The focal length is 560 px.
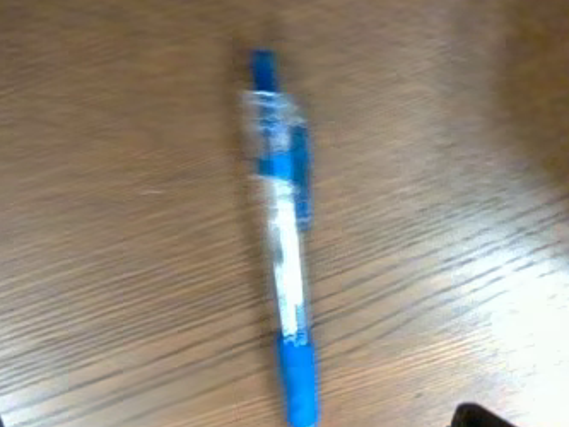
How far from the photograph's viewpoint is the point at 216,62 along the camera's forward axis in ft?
0.491

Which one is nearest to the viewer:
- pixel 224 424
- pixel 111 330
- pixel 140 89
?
pixel 140 89

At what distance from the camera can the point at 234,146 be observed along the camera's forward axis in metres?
0.160

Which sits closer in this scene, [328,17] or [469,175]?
[328,17]

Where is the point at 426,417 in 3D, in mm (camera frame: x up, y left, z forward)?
(-81, -56, 222)

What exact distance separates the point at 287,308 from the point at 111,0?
0.340 feet

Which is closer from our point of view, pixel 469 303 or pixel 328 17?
pixel 328 17

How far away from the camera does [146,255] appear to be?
16.7 centimetres

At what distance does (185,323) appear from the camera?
0.180m

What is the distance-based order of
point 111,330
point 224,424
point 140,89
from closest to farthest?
point 140,89
point 111,330
point 224,424

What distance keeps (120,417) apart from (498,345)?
14.2 cm

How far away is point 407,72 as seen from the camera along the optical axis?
0.536ft

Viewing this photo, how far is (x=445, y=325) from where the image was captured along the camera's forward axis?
20.5 cm

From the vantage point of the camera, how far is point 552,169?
188 millimetres

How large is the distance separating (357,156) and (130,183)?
0.068 meters

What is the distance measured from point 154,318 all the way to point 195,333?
0.015 m

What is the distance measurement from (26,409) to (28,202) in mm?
77

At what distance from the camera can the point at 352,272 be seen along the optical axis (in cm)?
18.7

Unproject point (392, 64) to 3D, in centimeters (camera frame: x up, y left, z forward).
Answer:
(4.2, -3.0, 16.1)

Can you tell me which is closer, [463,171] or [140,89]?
[140,89]

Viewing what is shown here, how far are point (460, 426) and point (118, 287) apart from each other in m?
0.112

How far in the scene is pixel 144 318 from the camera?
17.6cm

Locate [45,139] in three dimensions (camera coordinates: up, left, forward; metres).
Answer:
(0.020, 0.065, 0.147)
